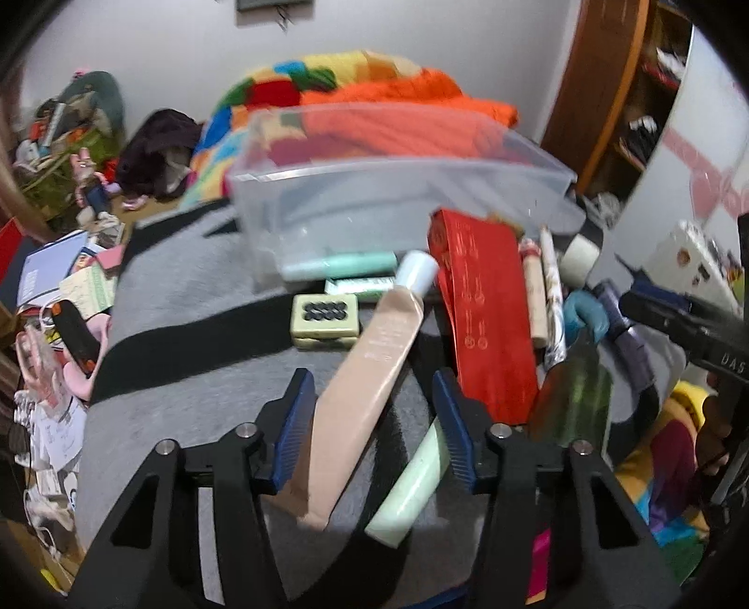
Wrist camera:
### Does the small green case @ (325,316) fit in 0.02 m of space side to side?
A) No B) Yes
A

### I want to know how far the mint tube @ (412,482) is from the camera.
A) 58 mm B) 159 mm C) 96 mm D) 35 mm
C

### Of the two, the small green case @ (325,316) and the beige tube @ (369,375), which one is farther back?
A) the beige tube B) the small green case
B

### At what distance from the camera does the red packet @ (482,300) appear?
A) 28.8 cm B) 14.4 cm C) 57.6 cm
B

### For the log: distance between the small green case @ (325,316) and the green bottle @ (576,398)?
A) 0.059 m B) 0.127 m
B

